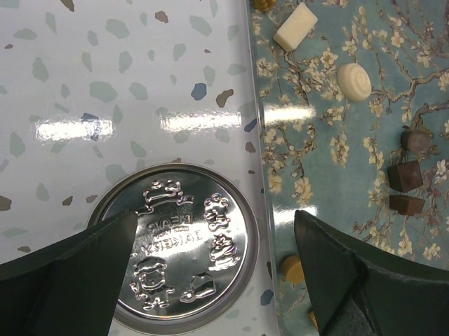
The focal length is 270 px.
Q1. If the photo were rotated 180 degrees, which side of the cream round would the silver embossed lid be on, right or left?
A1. right

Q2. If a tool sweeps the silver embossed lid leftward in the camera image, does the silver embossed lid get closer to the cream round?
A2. no

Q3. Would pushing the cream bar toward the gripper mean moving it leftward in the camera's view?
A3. yes

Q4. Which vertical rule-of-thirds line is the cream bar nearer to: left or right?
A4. right

